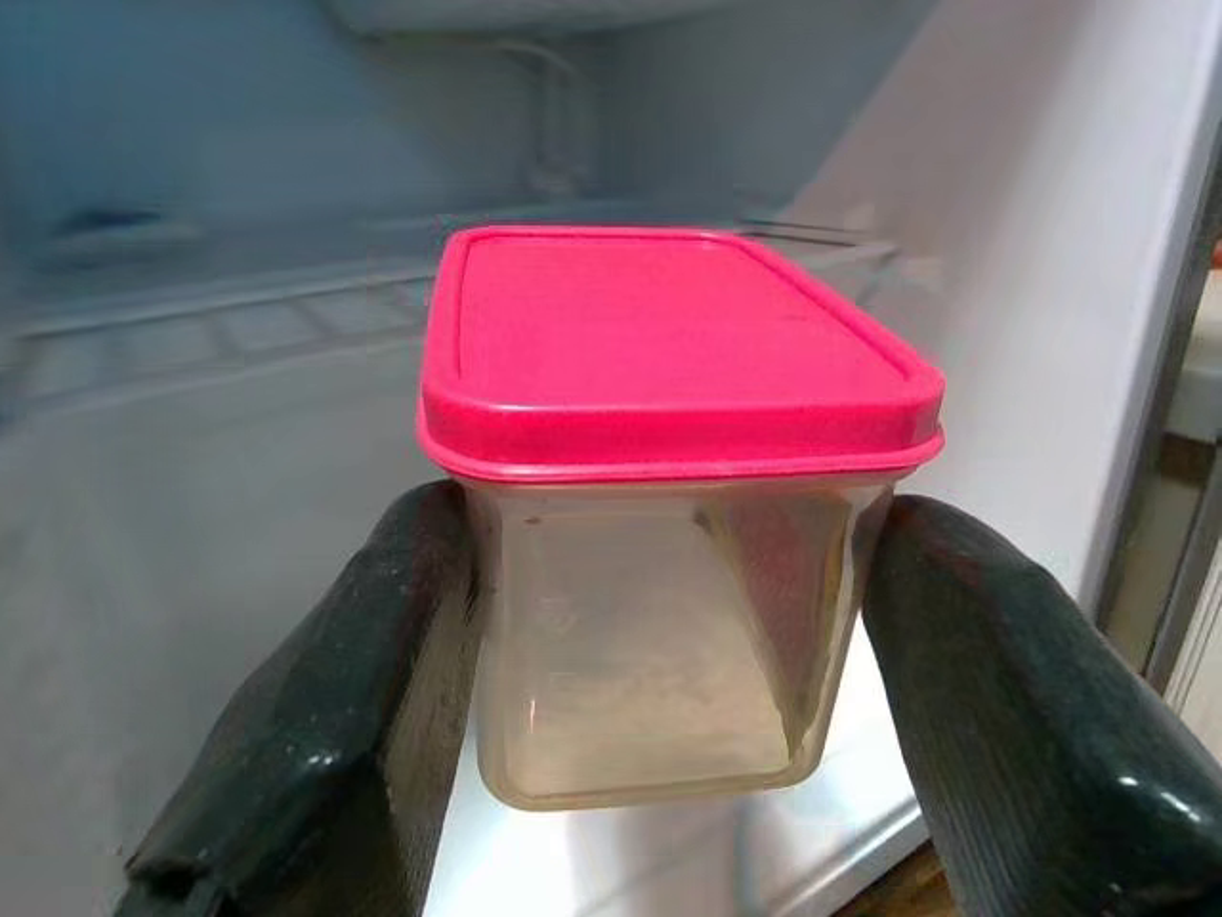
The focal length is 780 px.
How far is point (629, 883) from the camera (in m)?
0.279
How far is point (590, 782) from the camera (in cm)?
11.7
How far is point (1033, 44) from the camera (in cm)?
27.8
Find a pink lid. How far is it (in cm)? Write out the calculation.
Location: (596, 354)
Edge pixels: (426, 355), (915, 355)
Apparent size = 915 − 426 = 489 px
Real size ≈ 6.1 cm
Distance = focal length × real size / apparent size = 780 × 6.1 / 489 = 9.7 cm
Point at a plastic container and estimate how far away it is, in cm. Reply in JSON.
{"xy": [676, 428], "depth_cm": 8.1}
